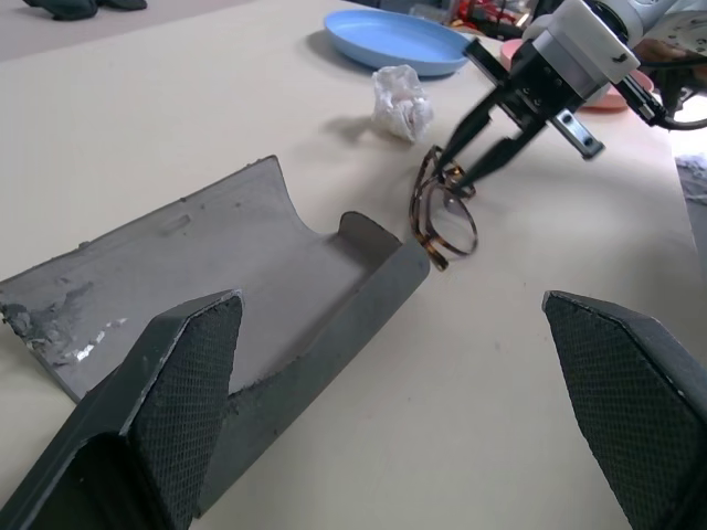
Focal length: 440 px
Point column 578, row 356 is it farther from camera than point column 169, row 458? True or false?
True

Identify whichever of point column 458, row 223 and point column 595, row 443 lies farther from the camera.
point column 458, row 223

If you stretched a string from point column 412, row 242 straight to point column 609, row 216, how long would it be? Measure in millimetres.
207

